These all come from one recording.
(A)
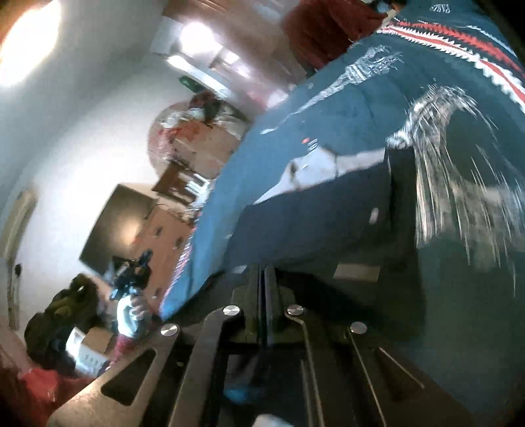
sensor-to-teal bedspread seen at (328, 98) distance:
0.6 m.
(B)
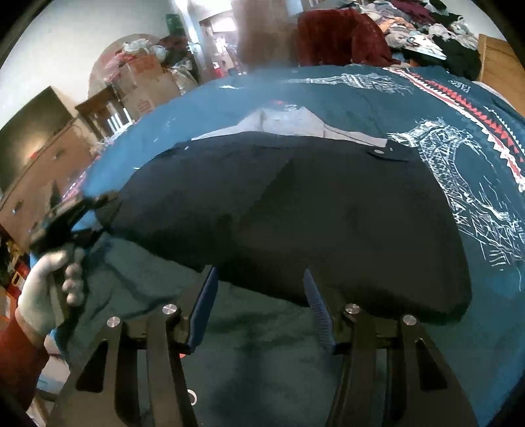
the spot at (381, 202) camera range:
0.2 m.
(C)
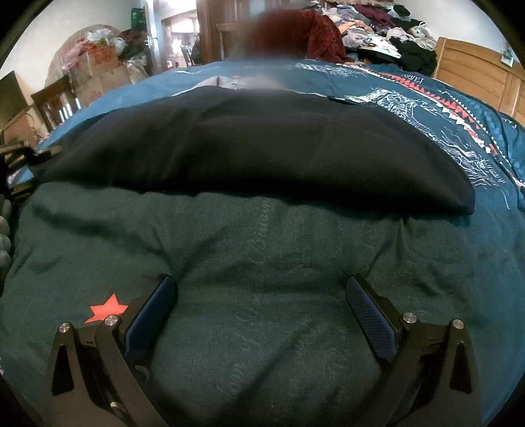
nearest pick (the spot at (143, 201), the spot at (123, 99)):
The spot at (143, 201).
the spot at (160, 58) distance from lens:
1.5 m.
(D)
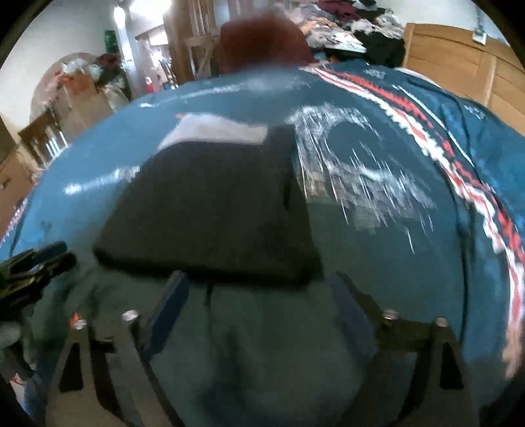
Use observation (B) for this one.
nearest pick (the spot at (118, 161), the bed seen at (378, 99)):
The bed seen at (378, 99).
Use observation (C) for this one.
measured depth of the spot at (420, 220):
0.1 m.
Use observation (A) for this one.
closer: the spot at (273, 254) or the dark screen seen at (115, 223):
The spot at (273, 254).
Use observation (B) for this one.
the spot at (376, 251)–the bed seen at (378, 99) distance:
0.5 m.
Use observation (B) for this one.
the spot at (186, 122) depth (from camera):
0.5 m.
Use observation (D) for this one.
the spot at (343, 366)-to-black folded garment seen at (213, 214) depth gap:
0.1 m.
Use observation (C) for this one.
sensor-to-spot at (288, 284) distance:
0.1 m.
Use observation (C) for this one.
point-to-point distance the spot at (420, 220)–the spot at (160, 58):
2.5 m.
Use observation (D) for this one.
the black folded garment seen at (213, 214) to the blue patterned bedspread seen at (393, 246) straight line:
0.2 m.
